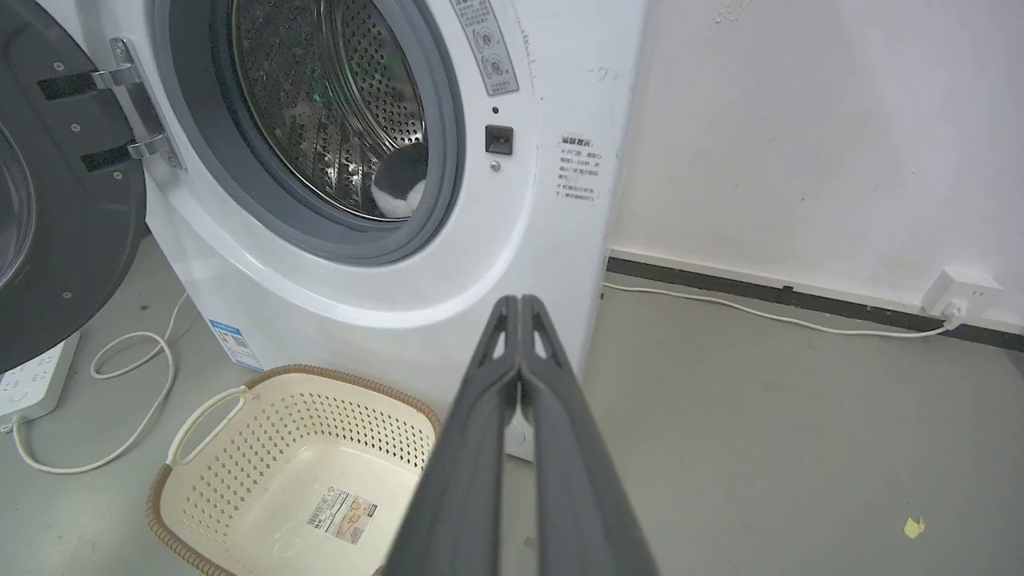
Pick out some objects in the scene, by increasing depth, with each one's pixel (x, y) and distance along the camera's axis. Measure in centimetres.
beige plastic laundry basket: [312, 470]; 58.1 cm
gray and white cloth: [398, 185]; 58.4 cm
white washing machine: [350, 186]; 59.2 cm

